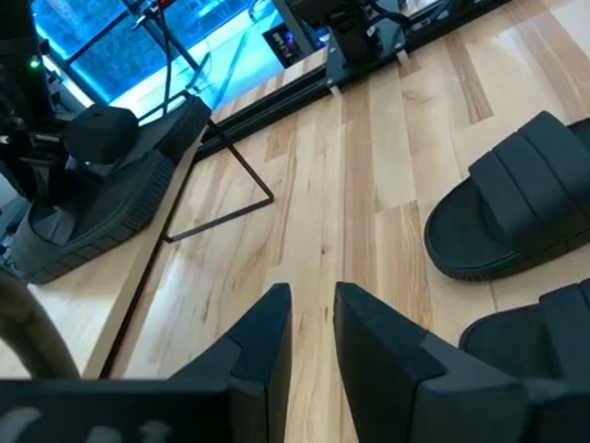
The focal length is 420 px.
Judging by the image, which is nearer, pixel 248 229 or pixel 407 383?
pixel 407 383

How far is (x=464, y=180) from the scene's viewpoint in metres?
0.361

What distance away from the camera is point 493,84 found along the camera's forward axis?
0.464m

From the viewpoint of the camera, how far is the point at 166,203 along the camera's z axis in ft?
1.252

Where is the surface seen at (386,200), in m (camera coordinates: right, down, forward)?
(0.094, -0.021, 0.434)

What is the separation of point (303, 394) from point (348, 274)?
0.387ft

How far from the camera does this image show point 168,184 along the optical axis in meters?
0.369

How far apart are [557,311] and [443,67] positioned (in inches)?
15.85

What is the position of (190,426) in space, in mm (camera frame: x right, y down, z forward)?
(-9, 17, 34)

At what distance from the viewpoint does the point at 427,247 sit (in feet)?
1.099

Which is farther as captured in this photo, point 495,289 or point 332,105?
point 332,105

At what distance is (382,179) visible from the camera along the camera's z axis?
462mm

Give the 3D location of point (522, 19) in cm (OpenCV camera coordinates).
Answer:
(27.4, -24.2, 51.2)

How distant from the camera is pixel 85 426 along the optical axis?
0.033 meters

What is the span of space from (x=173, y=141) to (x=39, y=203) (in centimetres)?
15.0

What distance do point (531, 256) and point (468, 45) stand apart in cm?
35.7

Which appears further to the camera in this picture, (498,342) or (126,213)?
(126,213)

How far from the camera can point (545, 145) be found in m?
0.289

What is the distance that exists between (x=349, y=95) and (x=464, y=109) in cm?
21.0

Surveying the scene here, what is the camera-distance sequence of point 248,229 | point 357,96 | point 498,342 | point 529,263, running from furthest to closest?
point 357,96, point 248,229, point 529,263, point 498,342

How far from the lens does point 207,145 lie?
2.564 feet

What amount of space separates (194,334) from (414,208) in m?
0.276

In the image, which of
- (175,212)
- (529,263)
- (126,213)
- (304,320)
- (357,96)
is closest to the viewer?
(529,263)
